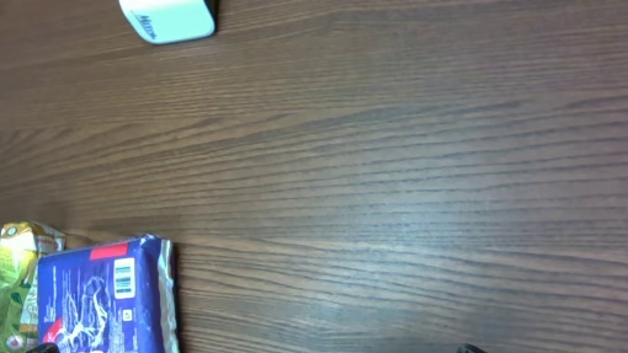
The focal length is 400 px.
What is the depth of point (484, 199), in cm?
31.1
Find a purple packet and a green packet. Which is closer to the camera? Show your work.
Purple packet: at (104, 283), depth ≈ 34.1 cm
Green packet: at (5, 324), depth ≈ 38.7 cm
Compare the depths: 34.1 < 38.7
Closer: purple packet
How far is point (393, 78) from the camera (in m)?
0.353
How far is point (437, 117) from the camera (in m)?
0.335
